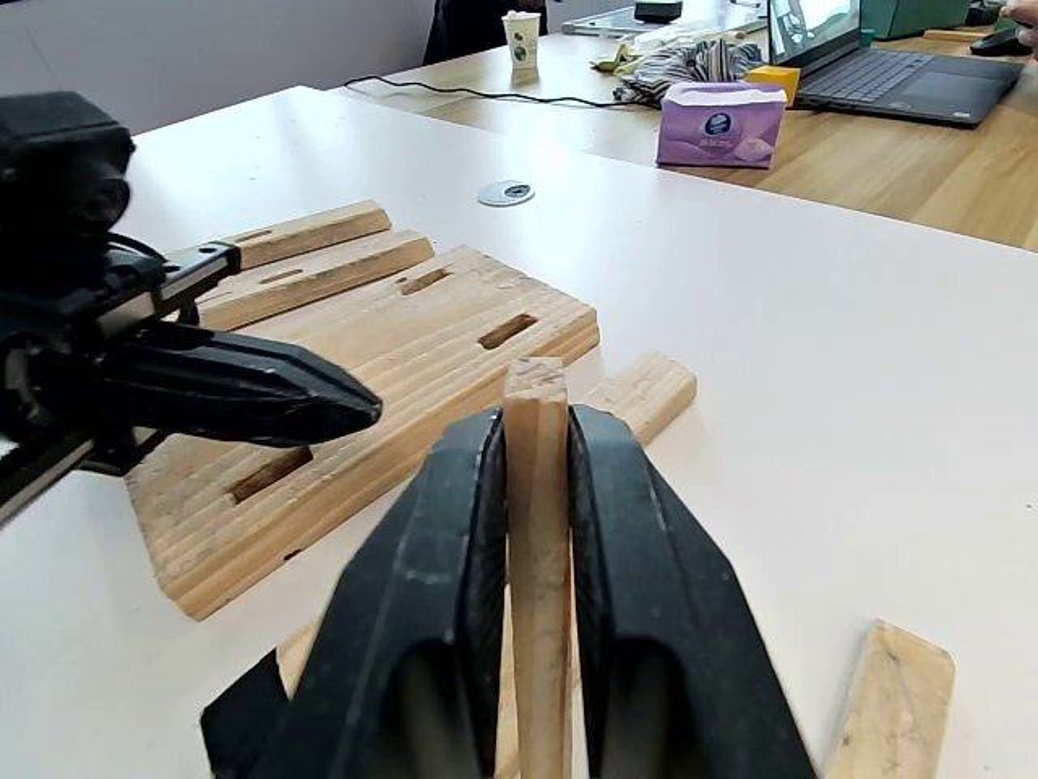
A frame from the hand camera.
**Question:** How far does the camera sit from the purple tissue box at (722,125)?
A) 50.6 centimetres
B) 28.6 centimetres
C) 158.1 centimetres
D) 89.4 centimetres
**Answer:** A) 50.6 centimetres

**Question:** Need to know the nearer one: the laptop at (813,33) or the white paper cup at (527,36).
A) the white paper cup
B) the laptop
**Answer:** B) the laptop

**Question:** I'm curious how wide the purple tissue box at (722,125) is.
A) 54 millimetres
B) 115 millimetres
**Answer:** B) 115 millimetres

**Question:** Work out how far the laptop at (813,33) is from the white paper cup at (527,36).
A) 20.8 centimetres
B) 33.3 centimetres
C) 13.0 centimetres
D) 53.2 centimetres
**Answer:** D) 53.2 centimetres

